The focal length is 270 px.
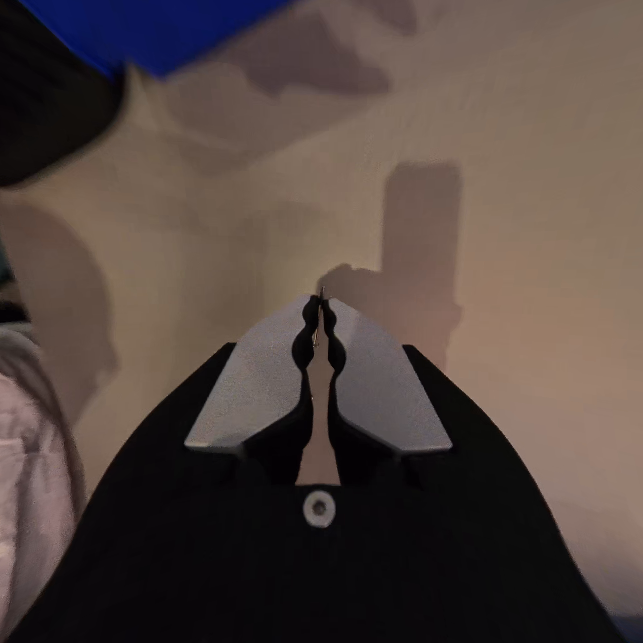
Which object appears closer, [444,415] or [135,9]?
[444,415]

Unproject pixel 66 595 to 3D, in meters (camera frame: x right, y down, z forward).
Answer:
(-0.039, 0.042, 0.041)

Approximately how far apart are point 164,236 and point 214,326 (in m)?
0.084

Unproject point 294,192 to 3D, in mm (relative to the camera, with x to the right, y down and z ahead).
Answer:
(-20, -94, 195)

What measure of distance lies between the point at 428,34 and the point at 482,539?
0.802 ft

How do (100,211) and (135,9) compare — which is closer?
(135,9)

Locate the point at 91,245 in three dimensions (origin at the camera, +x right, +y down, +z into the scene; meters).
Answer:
(-0.204, -0.067, 0.238)

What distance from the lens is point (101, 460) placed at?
0.272 meters

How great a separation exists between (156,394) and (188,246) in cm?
13.7

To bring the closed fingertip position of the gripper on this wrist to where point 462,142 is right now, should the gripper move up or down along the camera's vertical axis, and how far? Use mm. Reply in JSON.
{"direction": "up", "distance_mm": 102}

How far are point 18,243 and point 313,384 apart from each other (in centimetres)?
31.0

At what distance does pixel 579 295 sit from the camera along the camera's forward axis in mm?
168

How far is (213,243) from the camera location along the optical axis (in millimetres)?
215

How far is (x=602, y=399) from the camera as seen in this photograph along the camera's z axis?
0.567ft

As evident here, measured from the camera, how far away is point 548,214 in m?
0.165

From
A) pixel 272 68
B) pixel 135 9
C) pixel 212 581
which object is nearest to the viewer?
pixel 212 581

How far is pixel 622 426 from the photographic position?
0.565 ft

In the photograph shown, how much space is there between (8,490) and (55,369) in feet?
0.361

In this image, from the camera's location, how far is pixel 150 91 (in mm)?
206

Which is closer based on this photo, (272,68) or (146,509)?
(146,509)

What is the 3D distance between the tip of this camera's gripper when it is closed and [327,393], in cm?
9.7

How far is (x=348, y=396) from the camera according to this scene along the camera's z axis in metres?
0.075

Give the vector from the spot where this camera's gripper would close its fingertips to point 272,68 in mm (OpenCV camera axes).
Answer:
(-33, -163, 43)

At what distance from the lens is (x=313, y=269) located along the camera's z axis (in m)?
0.201

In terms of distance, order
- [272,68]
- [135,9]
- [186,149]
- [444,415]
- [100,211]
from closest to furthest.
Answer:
[444,415]
[135,9]
[272,68]
[186,149]
[100,211]

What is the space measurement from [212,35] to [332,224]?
0.475ft

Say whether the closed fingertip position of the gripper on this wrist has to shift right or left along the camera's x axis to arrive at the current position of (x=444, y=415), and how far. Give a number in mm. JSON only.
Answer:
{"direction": "right", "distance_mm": 33}
